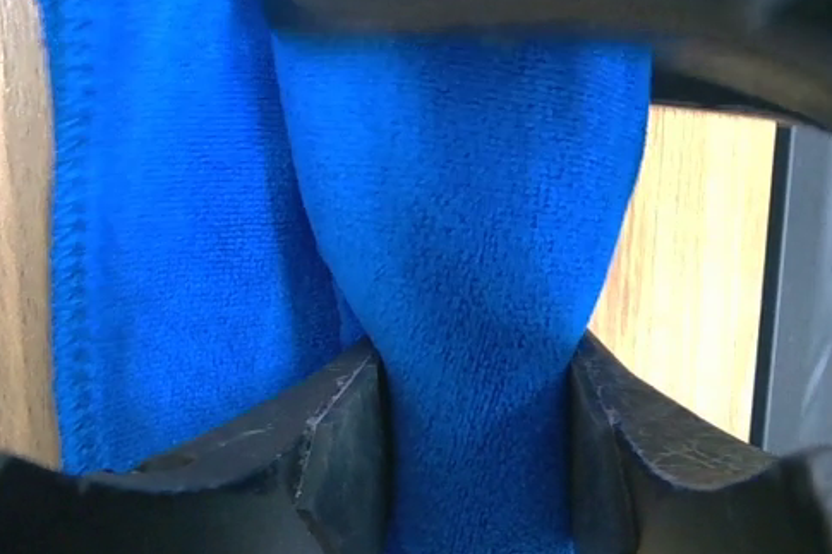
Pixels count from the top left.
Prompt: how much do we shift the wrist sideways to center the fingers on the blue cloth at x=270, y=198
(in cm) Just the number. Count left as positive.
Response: 4.1

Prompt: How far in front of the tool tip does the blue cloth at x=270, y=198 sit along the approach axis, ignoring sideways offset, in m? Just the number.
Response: 0.013

